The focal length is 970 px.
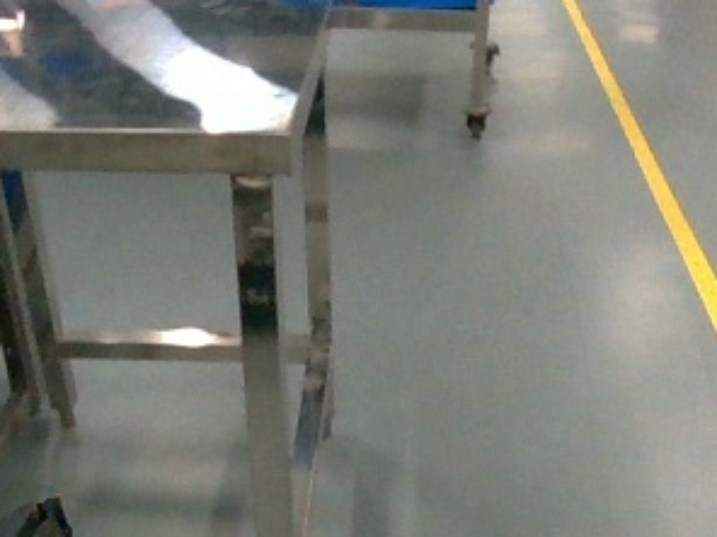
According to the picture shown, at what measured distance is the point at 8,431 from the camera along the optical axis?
1633 mm

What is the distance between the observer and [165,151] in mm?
838

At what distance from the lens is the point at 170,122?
0.86 m

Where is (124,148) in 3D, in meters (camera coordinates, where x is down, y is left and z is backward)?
(-0.102, 0.200, -0.840)

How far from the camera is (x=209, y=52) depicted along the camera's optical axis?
1053 mm

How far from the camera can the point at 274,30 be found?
113.6 centimetres

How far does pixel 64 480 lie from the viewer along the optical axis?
1.63 metres

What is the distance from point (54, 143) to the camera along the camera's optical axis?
839 mm

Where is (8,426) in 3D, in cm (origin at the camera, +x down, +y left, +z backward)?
(27.0, 59.2, -164.0)

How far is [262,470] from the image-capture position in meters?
1.00

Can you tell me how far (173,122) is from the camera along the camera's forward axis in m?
0.86
